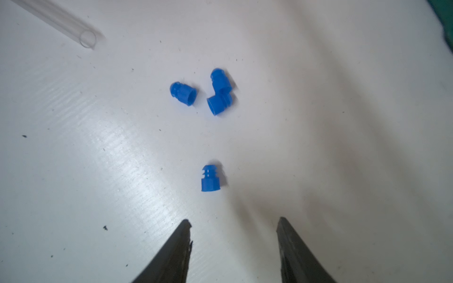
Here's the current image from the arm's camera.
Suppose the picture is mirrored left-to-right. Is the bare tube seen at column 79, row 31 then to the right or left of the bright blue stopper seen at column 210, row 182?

right

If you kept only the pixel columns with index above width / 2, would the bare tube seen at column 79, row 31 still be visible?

no

